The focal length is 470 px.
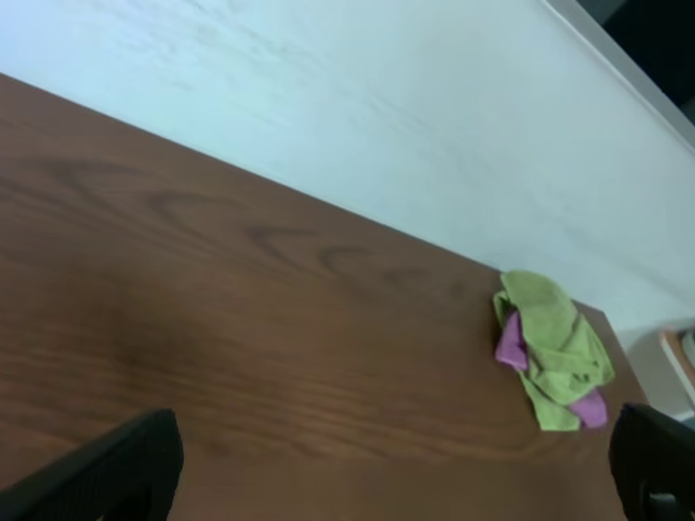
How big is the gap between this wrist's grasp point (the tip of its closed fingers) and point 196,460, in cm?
33.5

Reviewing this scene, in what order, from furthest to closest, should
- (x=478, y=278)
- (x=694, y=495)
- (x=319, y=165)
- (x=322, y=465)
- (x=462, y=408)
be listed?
1. (x=478, y=278)
2. (x=319, y=165)
3. (x=462, y=408)
4. (x=322, y=465)
5. (x=694, y=495)

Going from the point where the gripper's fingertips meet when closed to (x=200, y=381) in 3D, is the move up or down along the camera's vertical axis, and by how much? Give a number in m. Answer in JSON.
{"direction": "down", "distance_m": 0.071}

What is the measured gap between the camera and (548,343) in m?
0.68

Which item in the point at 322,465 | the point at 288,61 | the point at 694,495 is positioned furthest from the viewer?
the point at 288,61

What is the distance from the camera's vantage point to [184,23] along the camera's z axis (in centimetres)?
49.0

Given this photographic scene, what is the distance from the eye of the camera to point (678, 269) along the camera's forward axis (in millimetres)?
1019

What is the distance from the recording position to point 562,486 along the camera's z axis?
2.021ft

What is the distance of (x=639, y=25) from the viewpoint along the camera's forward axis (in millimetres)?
881

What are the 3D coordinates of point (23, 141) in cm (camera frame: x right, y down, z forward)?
(-29.7, -11.0, 45.6)

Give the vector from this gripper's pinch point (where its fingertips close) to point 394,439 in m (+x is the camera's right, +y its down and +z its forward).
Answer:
(0.044, 0.158, 0.407)

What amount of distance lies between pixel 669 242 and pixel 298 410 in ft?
2.89

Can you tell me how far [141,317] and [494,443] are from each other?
444 mm

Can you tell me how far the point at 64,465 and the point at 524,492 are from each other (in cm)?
61.8

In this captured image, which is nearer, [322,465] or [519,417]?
[322,465]

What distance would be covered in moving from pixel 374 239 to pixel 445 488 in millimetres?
344

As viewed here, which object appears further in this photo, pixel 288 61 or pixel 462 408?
pixel 462 408

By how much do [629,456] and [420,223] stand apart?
0.69 meters

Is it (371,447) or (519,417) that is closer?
(371,447)

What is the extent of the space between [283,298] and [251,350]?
0.263ft

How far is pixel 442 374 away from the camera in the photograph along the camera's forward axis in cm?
60.6

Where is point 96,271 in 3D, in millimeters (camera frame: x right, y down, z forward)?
(-216, 9, 424)

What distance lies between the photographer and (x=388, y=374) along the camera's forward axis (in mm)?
551

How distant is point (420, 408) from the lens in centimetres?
54.9

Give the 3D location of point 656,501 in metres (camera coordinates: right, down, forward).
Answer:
(0.047, 0.037, 0.067)

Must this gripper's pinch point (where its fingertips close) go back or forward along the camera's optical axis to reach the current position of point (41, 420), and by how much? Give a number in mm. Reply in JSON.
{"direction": "forward", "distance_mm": 244}

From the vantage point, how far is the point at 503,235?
81.9 cm
